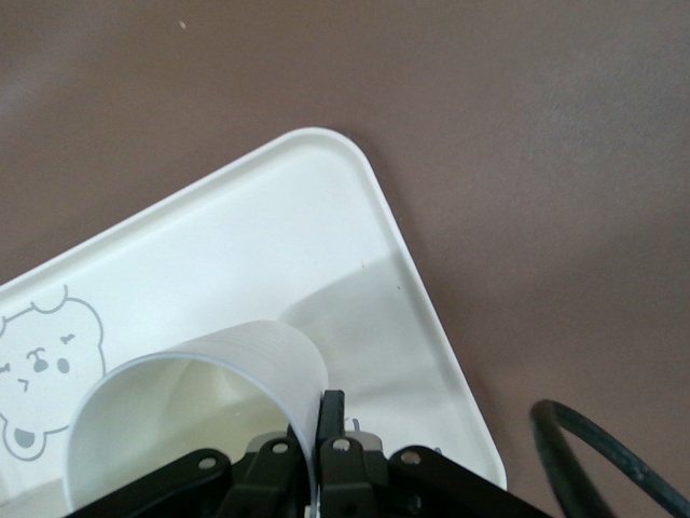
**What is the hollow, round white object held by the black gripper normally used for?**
Holding drinks

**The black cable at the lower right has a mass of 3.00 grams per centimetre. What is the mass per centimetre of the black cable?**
3.00 grams per centimetre

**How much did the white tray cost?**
Can't tell from the photo

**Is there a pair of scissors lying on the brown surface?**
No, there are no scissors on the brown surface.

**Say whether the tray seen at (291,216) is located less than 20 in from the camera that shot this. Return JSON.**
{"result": true}

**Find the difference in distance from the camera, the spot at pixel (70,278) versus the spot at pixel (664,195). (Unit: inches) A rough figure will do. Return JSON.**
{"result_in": 2}

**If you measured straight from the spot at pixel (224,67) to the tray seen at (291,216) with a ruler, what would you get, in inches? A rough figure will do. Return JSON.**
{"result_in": 4}

